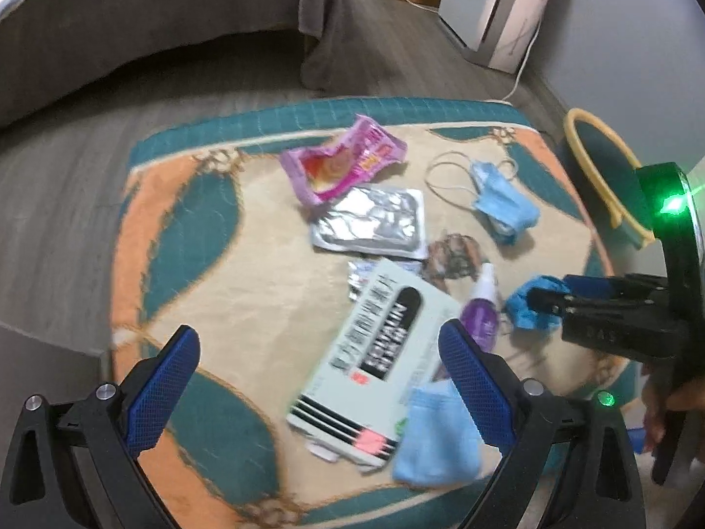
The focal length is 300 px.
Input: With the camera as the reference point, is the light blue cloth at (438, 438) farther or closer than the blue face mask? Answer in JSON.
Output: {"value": "closer"}
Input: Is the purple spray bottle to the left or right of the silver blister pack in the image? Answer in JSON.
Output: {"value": "right"}
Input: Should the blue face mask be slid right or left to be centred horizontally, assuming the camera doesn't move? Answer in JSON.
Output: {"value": "left"}
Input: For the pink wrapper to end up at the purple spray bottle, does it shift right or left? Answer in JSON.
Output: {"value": "right"}
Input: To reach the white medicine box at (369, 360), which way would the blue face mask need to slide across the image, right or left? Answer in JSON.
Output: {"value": "left"}
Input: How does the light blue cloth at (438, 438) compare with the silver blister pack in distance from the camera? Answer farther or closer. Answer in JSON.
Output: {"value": "closer"}
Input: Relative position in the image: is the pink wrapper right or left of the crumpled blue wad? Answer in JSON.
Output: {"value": "left"}
